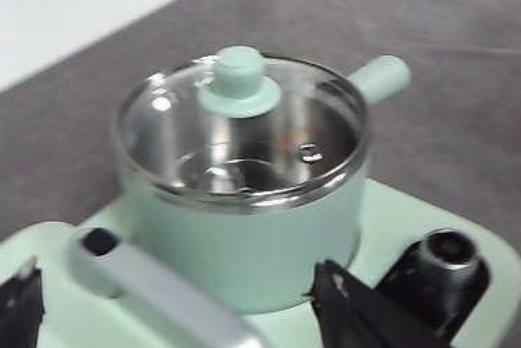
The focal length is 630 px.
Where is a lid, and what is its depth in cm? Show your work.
Location: (241, 128)
Edges: (115, 127), (367, 127)
Apparent size = 367 − 115 = 252 px
Actual size ≈ 15.2 cm
Distance from the camera = focal length × actual size / apparent size = 630 × 15.2 / 252 = 38.0 cm
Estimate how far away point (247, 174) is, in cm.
37.0
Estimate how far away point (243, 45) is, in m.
0.78
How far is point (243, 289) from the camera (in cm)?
36.5
